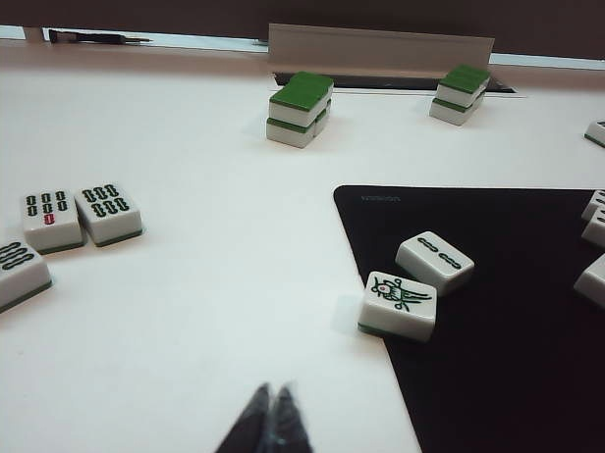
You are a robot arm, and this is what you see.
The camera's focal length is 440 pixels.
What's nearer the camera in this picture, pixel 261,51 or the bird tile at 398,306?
That would be the bird tile at 398,306.

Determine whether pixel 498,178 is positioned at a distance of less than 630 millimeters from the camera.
yes

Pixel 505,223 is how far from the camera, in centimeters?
About 38.8 centimeters from the camera.

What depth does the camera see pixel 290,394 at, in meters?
0.236 meters, roughly.

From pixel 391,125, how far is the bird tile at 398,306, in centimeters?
Around 33.7 centimeters.

